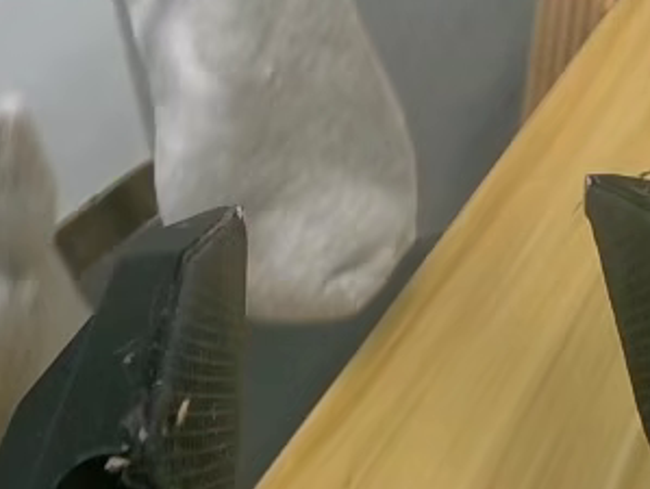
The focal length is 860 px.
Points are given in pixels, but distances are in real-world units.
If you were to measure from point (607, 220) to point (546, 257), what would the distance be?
256mm

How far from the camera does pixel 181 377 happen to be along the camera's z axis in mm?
73

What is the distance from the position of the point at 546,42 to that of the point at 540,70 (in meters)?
0.022

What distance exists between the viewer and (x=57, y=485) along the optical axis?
6.4 centimetres

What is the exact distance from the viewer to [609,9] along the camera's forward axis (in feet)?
1.601

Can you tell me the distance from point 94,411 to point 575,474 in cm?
23.7

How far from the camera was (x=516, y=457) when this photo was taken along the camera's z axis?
0.281 m

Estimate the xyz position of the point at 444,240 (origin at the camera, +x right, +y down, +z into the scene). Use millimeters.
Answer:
(51, -2, 355)

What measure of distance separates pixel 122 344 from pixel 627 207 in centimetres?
5.4

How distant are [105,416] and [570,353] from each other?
26.8 cm

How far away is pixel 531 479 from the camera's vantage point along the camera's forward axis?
27.5cm

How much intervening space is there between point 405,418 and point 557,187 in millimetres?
145

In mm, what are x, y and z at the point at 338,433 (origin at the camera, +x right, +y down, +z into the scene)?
(5, 62, 290)

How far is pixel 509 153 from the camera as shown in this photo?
40.0cm

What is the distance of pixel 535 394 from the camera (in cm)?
30.0

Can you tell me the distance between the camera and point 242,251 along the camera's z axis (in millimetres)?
105

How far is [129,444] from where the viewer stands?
0.214 ft

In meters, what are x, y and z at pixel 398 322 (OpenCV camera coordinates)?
(0.029, 0.029, 0.323)
